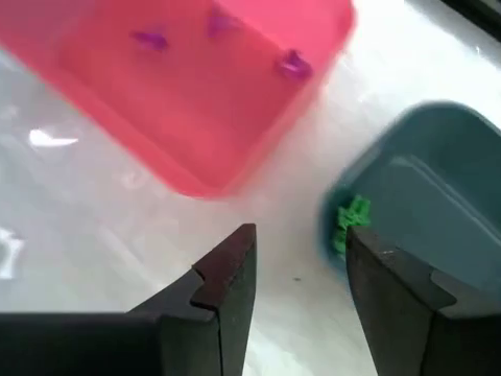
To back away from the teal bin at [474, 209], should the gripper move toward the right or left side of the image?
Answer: left
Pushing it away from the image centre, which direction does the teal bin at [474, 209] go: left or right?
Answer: right
